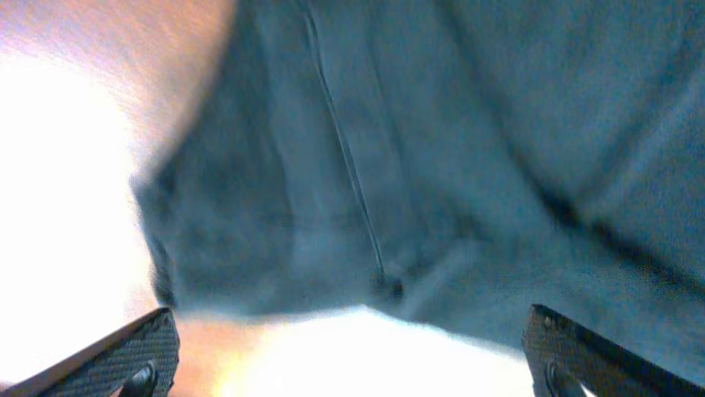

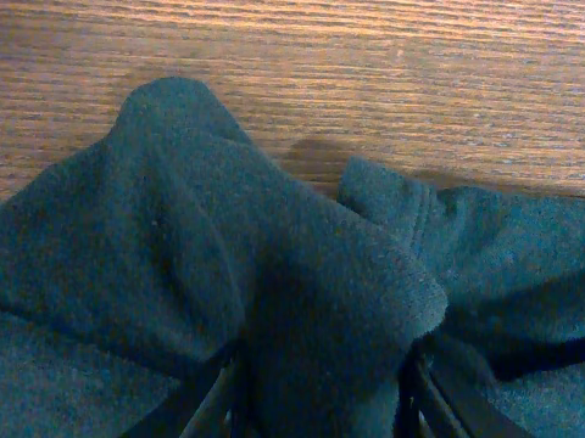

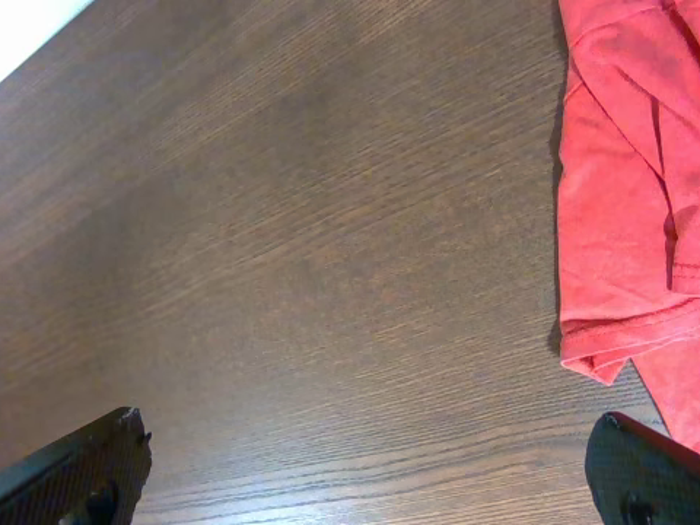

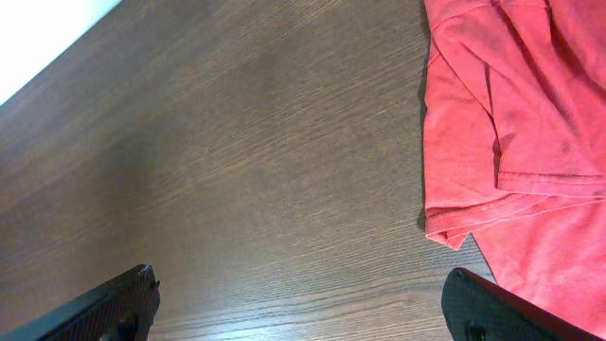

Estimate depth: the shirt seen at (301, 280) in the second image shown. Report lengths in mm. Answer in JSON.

{"answer_mm": 89}

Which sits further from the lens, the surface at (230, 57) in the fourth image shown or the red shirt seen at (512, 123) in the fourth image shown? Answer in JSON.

{"answer": "surface at (230, 57) in the fourth image shown"}

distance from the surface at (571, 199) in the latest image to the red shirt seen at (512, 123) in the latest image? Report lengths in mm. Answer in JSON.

{"answer_mm": 70}

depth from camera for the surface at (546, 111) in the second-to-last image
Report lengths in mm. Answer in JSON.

{"answer_mm": 256}

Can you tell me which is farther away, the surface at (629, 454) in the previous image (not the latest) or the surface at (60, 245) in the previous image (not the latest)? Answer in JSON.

{"answer": "surface at (60, 245) in the previous image (not the latest)"}

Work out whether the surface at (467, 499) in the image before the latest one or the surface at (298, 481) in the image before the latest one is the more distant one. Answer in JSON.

{"answer": "surface at (298, 481) in the image before the latest one"}

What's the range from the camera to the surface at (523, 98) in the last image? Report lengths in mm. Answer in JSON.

{"answer_mm": 226}

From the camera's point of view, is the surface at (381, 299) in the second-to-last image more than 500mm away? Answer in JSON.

{"answer": false}

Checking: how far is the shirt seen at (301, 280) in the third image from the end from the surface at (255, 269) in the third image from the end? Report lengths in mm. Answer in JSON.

{"answer_mm": 12}

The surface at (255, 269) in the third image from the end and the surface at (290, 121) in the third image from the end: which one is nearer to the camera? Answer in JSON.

{"answer": "surface at (255, 269) in the third image from the end"}

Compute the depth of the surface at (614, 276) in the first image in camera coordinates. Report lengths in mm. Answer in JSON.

{"answer_mm": 244}

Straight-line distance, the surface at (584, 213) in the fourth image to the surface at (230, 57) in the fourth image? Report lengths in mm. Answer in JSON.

{"answer_mm": 337}

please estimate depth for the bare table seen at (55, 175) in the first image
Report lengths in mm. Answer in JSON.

{"answer_mm": 190}

